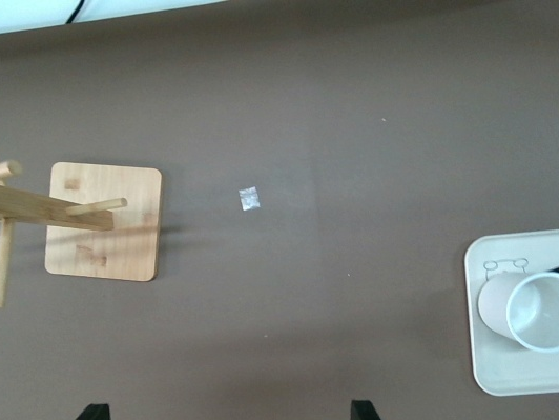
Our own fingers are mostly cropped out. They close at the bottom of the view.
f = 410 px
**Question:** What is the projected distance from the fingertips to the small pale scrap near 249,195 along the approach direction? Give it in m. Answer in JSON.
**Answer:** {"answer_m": 0.422}

